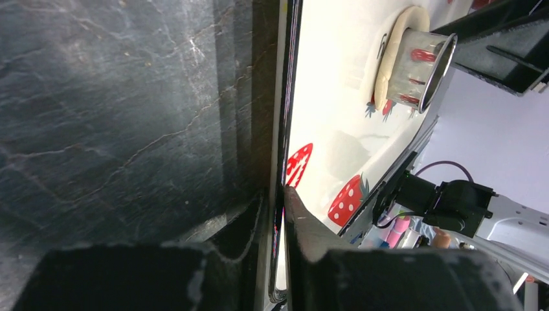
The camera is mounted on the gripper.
### 18cm — is point (500, 230) closer than that to the camera? (yes/no)
No

### Is point (469, 198) less than 70cm from the camera? (yes/no)
Yes

### Quick one: how much further out is point (148, 155) than point (368, 273) (cm)? Just the number.
5.3

### 5.8cm — is point (177, 133) closer than that to the camera? (yes/no)
No

